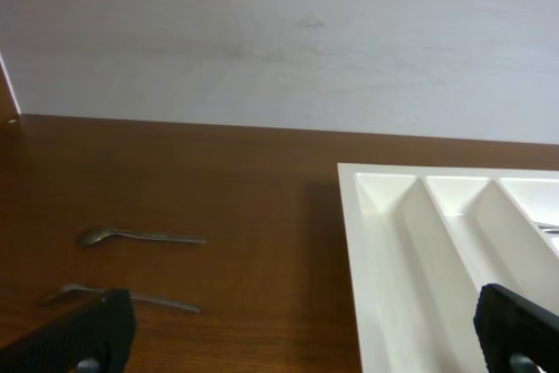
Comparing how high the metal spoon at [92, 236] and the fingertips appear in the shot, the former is higher.
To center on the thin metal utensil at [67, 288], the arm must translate left.
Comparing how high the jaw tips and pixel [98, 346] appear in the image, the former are higher.
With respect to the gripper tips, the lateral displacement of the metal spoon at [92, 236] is 222 millimetres left.
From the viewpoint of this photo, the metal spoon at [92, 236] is 369 millimetres away.
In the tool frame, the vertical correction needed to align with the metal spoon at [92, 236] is 144 millimetres down.
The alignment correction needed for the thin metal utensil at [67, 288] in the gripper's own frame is 207 millimetres left and 150 millimetres down.
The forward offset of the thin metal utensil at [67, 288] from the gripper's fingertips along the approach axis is 164 millimetres.
